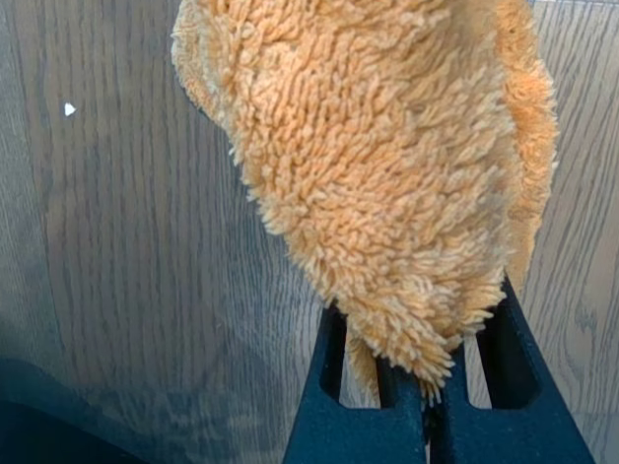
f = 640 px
Point column 174, row 208 appears at a camera distance of 17.2 in.
Point column 275, row 417 lies at roughly 20.0 in from the camera.
The depth of point column 247, row 421 is 20.1 in.
Point column 134, row 271 is at a depth of 18.1 in.
The distance from point column 174, row 208 to point column 70, row 267 is 3.7 in.
The actual distance between point column 587, row 140 and point column 604, row 382 is close to 7.7 in.
The z-distance from the camera to point column 70, row 267 is 18.2 in.
Of point column 587, row 140 and point column 604, row 382, the more distant from the viewpoint is point column 604, row 382.
